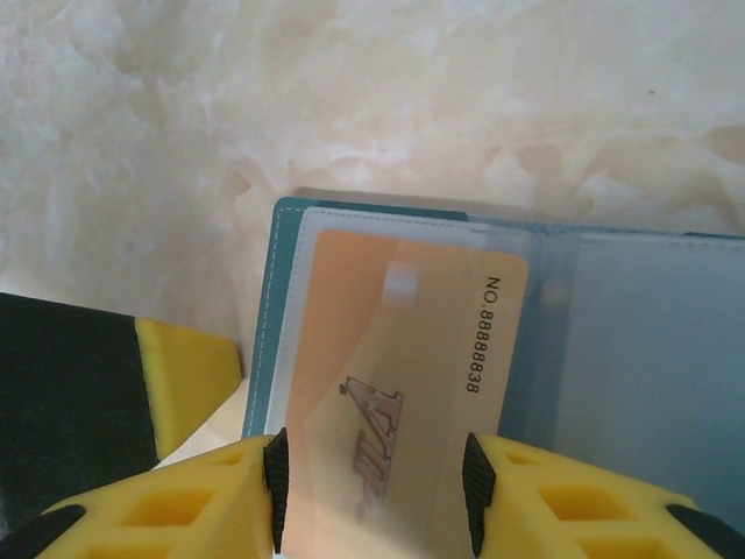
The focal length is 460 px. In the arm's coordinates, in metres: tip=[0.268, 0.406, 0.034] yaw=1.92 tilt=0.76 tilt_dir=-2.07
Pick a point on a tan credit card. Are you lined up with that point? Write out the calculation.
Tan credit card: pixel (396, 373)
Where the gripper would land if lowered straight down: (404, 444)
Gap right in the picture ≈ -0.002 m
Gap up in the picture ≈ 0.016 m
Picture right, in the arm's axes = (cos(yaw), sin(yaw)) = (cos(1.92), sin(1.92)) = (-0.342, 0.940)
Picture up, in the arm's axes = (-sin(yaw), cos(yaw)) = (-0.940, -0.342)
Move = gap right · picture right + gap up · picture up = -0.002 · (-0.342, 0.940) + 0.016 · (-0.940, -0.342) = (-0.014, -0.007) m
New position = tip + move = (0.268, 0.406) + (-0.014, -0.007) = (0.254, 0.399) m
Distance to move = √((-0.014)² + (-0.007)²) = 0.016 m
Lined up (within 0.02 m)? 0.016 < 0.02, so yes
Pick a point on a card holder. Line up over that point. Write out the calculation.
Card holder: pixel (652, 349)
Where the gripper would land if lowered straight down: (404, 444)
Gap right in the picture ≈ 0.049 m
Gap up in the picture ≈ 0.021 m
Picture right, in the arm's axes = (cos(yaw), sin(yaw)) = (cos(1.92), sin(1.92)) = (-0.342, 0.940)
Picture up, in the arm's axes = (-sin(yaw), cos(yaw)) = (-0.940, -0.342)
Move = gap right · picture right + gap up · picture up = 0.049 · (-0.342, 0.940) + 0.021 · (-0.940, -0.342) = (-0.036, 0.039) m
New position = tip + move = (0.268, 0.406) + (-0.036, 0.039) = (0.232, 0.445) m
Distance to move = √((-0.036)² + 0.039²) = 0.053 m
Lined up already (within 0.02 m)? 0.053 ≥ 0.02, so no
